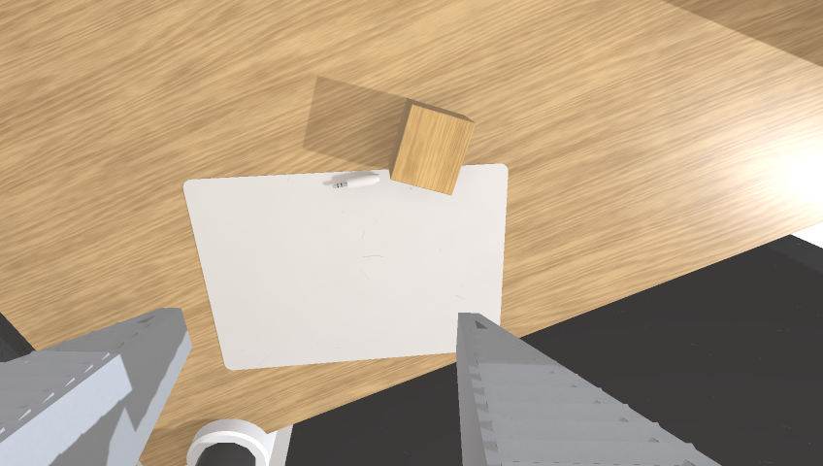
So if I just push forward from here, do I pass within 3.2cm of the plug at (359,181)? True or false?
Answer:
False
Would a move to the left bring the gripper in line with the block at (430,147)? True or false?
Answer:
False
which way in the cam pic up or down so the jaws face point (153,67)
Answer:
Up
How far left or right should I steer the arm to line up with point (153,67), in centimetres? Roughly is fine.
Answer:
20cm to the left
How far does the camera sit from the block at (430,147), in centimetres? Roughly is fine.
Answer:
35cm
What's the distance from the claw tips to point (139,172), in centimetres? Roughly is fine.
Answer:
37cm
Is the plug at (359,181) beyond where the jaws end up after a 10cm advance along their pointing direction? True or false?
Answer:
True
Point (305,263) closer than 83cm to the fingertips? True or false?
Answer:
True
